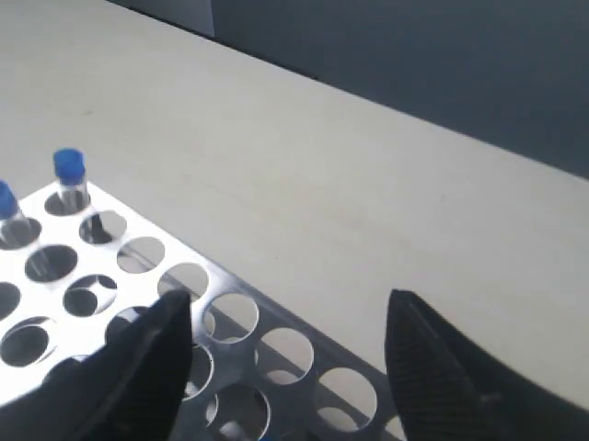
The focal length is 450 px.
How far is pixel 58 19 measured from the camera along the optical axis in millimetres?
598

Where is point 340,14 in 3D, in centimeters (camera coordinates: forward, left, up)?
(78.5, -8.2, 32.2)

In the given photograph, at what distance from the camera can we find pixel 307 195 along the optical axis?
36.3cm

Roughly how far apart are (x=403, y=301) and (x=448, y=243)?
0.779 feet

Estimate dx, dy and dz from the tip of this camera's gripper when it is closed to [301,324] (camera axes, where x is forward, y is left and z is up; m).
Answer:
(0.054, -0.004, -0.016)

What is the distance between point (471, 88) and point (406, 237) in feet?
1.504

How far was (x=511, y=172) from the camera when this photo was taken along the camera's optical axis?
39.5 centimetres

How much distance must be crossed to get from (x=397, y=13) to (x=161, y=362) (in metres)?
0.729

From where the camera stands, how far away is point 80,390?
7.2cm

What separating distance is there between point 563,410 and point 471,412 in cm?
1.3

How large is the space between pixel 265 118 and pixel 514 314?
0.275 m

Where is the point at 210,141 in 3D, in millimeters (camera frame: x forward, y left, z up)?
(412, 76, 54)

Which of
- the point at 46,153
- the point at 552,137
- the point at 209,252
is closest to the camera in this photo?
the point at 209,252

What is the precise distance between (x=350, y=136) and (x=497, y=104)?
0.372 metres

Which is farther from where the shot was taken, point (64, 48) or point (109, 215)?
point (64, 48)

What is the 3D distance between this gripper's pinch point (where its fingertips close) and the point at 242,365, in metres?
0.055

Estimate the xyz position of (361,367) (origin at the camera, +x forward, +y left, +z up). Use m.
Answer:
(0.162, -0.024, -0.060)

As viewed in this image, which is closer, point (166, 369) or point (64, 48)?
point (166, 369)

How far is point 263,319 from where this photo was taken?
0.177m

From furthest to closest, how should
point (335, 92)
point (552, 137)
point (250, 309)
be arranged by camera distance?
point (552, 137) > point (335, 92) > point (250, 309)

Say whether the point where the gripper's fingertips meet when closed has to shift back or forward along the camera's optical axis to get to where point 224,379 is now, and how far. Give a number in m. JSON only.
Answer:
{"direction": "forward", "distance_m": 0.040}

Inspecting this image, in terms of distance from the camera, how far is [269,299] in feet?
0.600

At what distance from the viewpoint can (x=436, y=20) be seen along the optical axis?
0.679 metres

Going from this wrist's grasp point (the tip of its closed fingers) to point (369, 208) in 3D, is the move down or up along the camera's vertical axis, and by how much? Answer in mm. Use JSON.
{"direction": "up", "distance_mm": 26}

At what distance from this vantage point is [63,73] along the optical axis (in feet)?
1.613

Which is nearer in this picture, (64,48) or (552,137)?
(64,48)

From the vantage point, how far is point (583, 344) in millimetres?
273
